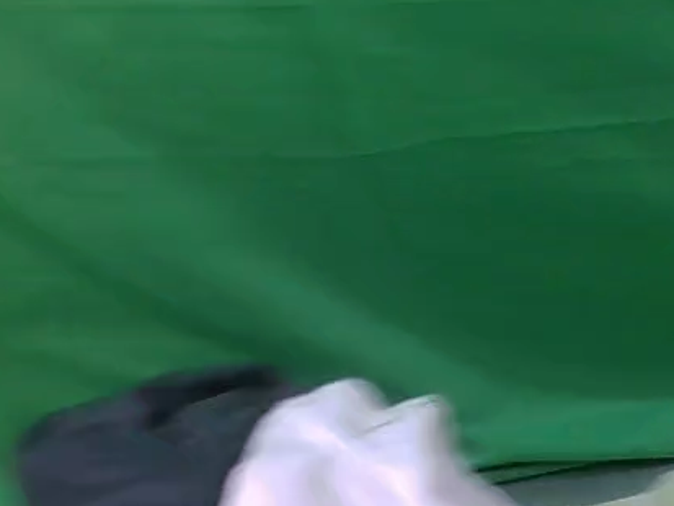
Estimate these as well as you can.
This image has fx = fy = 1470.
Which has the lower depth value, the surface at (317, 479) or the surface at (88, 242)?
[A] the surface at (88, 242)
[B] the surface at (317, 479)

[B] the surface at (317, 479)

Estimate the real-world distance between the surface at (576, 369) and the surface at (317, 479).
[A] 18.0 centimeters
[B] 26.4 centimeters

[B] 26.4 centimeters

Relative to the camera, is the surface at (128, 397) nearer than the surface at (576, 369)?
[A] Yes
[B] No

[A] Yes

